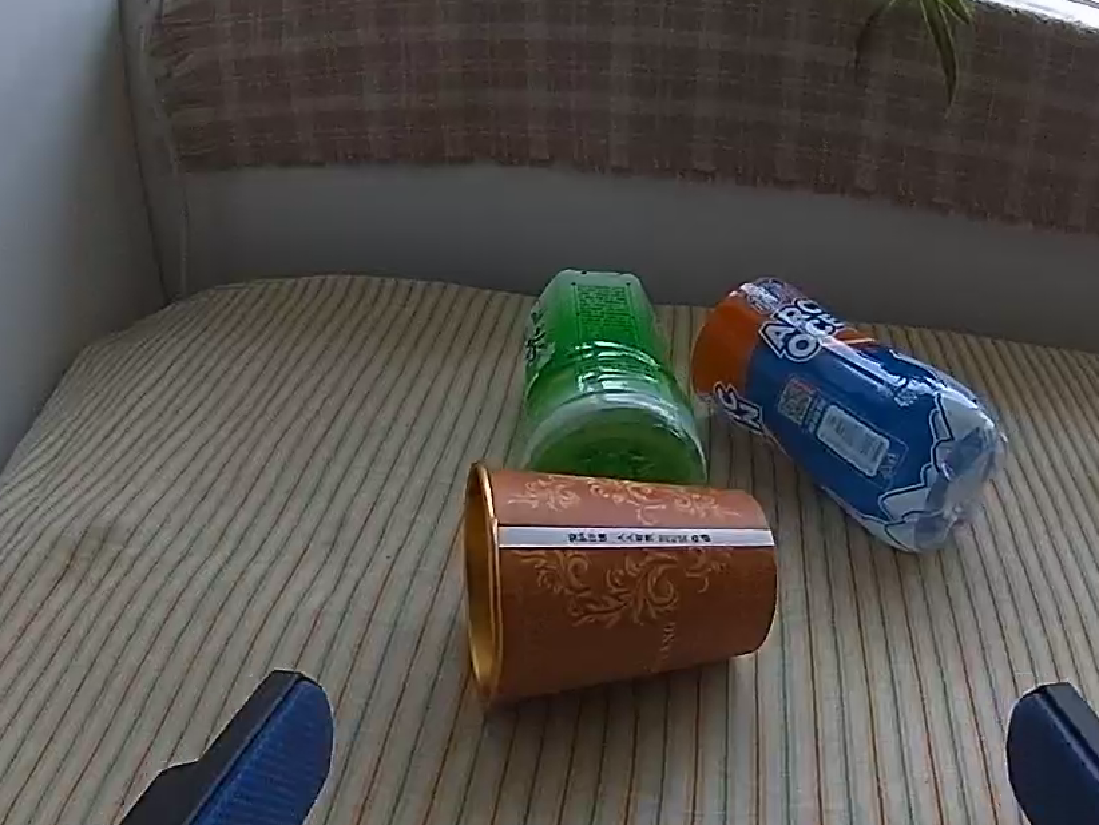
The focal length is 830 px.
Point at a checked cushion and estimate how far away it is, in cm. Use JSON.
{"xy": [794, 103], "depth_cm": 43.3}
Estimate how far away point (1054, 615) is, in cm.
28.9
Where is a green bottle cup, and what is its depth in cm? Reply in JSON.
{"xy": [607, 397], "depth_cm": 27.5}
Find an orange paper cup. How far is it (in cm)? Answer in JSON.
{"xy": [614, 580], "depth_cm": 21.6}
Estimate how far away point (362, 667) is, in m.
0.245
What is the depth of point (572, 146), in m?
0.451
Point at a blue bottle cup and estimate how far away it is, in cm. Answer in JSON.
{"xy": [855, 431], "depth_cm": 29.1}
